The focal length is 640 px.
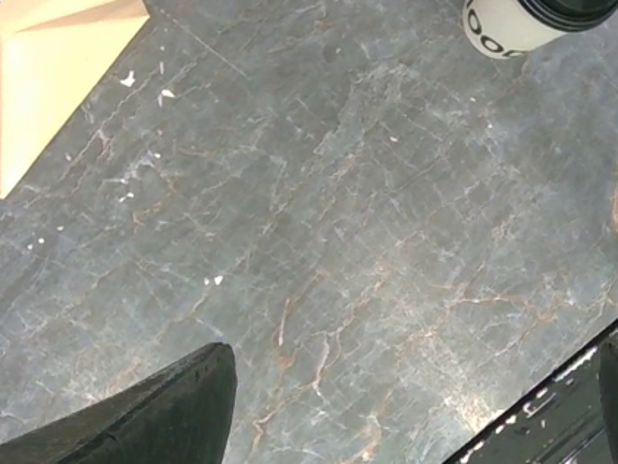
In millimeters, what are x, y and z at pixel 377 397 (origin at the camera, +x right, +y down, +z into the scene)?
(52, 122, 461)

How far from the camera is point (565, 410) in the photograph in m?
0.481

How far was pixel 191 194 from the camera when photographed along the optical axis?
0.453 metres

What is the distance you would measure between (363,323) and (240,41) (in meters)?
0.216

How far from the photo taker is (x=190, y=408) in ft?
0.404

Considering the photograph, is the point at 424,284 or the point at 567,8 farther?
the point at 424,284

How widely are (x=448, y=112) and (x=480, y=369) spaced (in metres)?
0.200

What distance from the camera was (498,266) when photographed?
482 millimetres

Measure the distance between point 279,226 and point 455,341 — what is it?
15.8 cm

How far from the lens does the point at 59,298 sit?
17.19 inches

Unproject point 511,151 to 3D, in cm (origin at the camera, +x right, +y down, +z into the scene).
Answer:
(16.1, -6.4, 48.9)

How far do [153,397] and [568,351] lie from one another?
1.473 feet

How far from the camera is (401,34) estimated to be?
0.481 m

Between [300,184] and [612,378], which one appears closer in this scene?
[612,378]

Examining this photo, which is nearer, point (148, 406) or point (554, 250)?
point (148, 406)

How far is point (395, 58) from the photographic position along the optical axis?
480 millimetres

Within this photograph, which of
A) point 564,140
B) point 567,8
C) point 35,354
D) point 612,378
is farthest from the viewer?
point 564,140

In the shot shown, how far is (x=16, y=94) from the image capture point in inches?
16.02

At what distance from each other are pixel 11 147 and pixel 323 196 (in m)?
0.195

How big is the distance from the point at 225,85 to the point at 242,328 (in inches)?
6.58

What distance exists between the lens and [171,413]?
0.114 meters

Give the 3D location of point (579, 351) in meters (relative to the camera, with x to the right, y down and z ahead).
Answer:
(0.222, 0.098, 0.490)

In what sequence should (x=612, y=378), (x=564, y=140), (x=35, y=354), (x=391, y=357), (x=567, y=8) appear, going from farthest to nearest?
(x=564, y=140), (x=391, y=357), (x=35, y=354), (x=567, y=8), (x=612, y=378)
